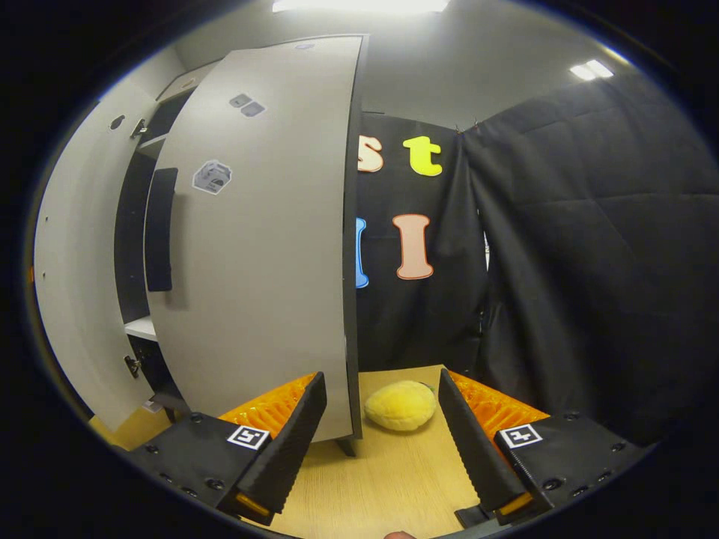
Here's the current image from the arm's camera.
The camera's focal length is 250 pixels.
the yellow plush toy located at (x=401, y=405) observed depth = 48 cm
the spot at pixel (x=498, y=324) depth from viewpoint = 84 cm
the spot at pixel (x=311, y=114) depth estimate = 26 cm
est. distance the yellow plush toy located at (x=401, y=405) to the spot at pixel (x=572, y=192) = 86 cm
